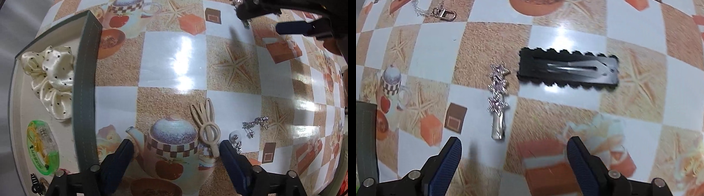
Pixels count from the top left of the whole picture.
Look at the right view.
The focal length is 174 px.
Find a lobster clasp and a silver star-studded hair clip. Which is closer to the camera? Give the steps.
Lobster clasp: pixel (444, 14), depth: about 16.9 cm
Silver star-studded hair clip: pixel (498, 96), depth: about 14.5 cm
Compare the depths: 14.5 < 16.9
Closer: silver star-studded hair clip
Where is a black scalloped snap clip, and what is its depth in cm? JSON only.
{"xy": [567, 71], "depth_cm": 12.8}
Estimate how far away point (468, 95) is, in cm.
15.1
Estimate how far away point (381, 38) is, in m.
0.197
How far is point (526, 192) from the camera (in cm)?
13.1
